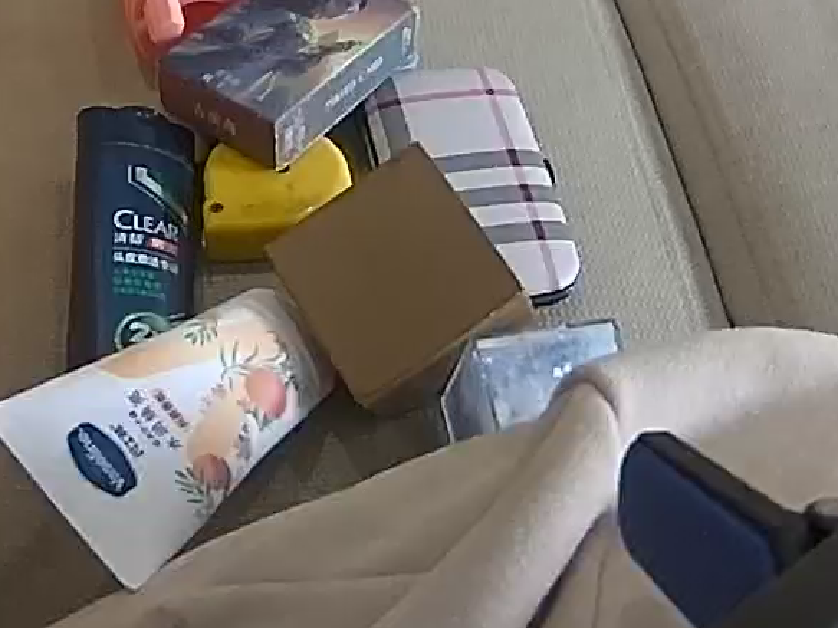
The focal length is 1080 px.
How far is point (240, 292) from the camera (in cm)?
35.1
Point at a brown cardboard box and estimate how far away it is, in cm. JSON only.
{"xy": [391, 276], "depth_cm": 31.0}
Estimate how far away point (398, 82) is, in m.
0.387
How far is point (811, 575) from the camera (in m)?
0.074
